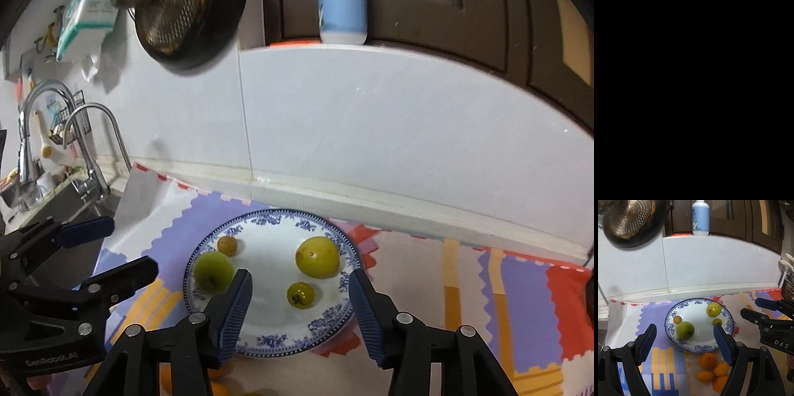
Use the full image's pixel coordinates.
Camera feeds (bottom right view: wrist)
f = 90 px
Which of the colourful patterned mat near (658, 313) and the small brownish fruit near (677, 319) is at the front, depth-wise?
It looks like the small brownish fruit is nearer.

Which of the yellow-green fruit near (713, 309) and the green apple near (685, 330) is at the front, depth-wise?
It looks like the green apple is nearer.

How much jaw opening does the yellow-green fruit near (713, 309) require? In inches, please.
Looks like 2.0 in.

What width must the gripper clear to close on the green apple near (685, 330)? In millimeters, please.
I'd estimate 48 mm.

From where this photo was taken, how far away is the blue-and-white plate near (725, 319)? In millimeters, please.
The depth is 285 mm.

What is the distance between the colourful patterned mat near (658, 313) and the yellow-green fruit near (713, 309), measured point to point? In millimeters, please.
About 193 mm.

